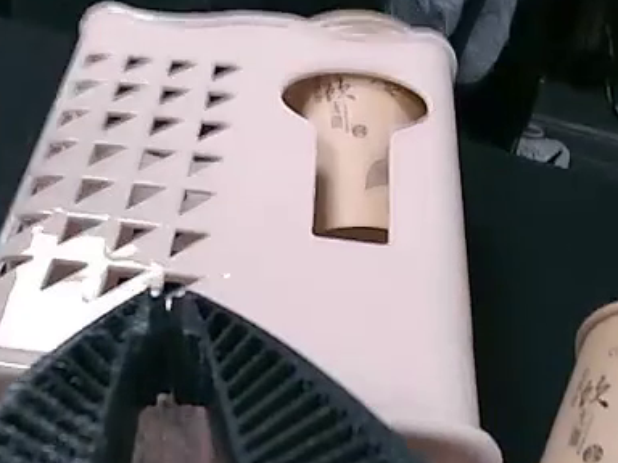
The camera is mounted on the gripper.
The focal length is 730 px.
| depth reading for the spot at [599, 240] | 320 mm. |
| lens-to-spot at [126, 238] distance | 193 mm. |
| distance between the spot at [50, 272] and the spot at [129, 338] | 72 mm. |
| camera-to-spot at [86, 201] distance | 200 mm. |
